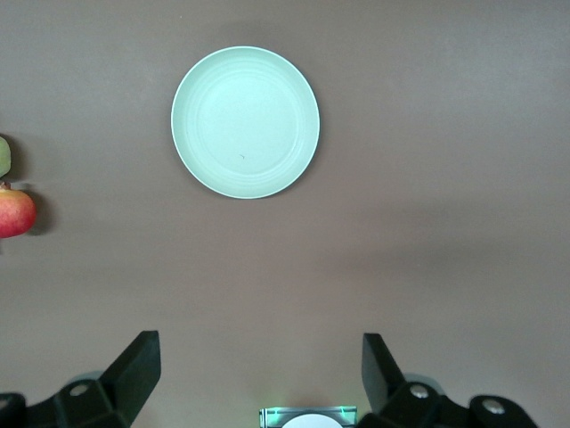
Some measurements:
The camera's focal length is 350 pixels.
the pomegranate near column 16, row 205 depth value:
527 millimetres.
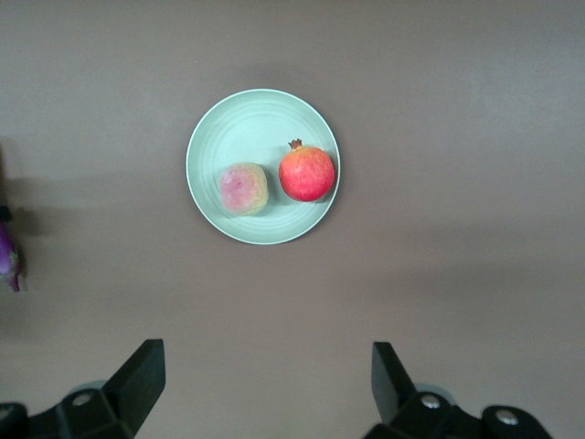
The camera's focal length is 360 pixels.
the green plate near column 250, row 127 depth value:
526 millimetres.
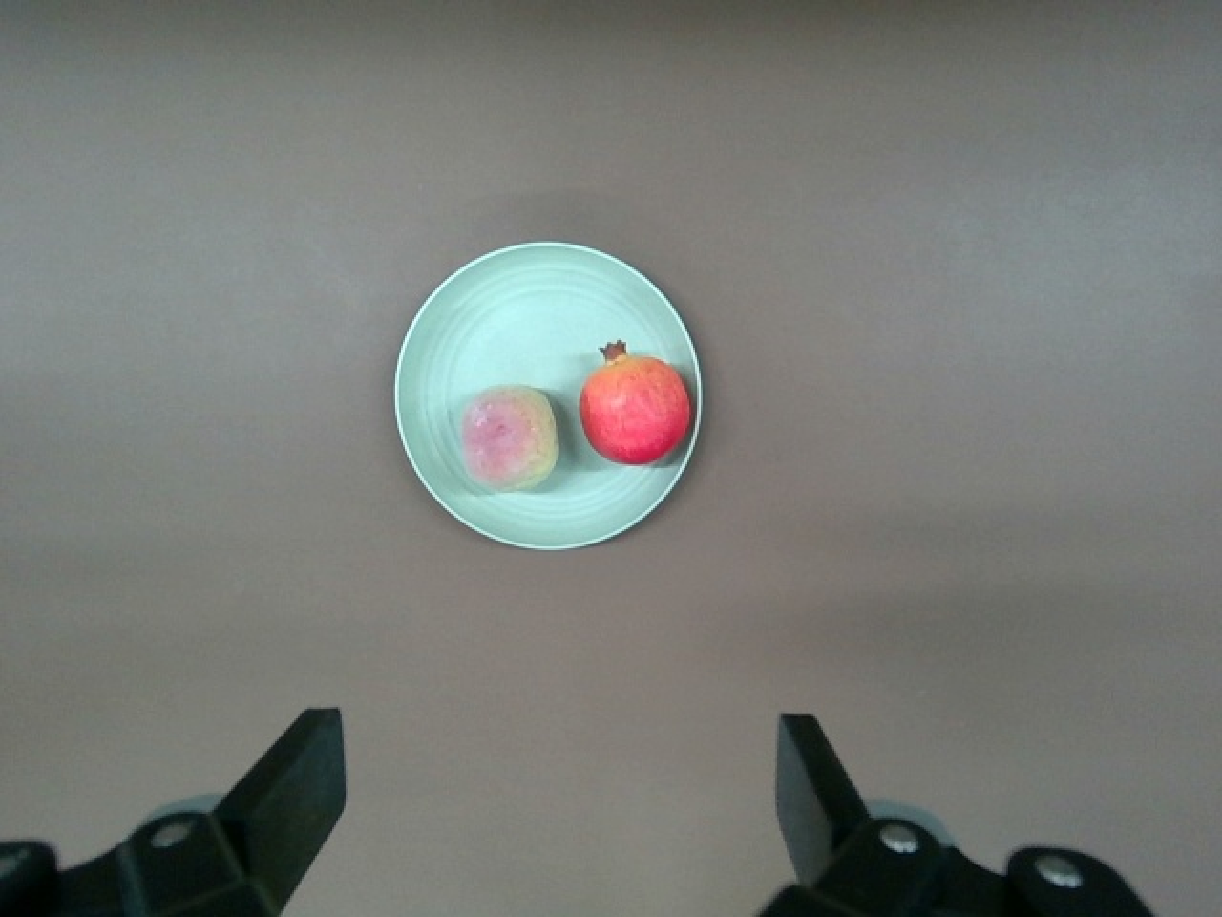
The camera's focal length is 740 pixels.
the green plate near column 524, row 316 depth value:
556 millimetres.
